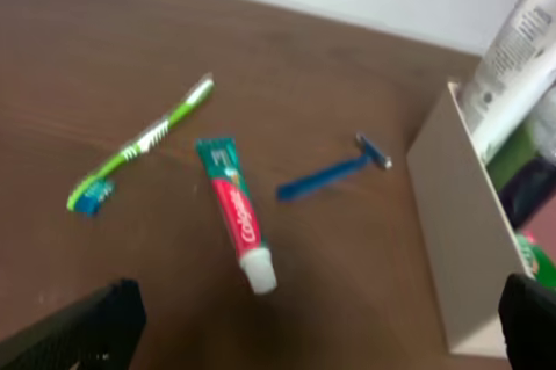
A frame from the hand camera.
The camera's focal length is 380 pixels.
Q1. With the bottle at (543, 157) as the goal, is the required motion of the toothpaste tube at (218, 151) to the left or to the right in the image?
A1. right

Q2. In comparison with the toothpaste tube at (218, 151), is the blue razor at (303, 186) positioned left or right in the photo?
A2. right

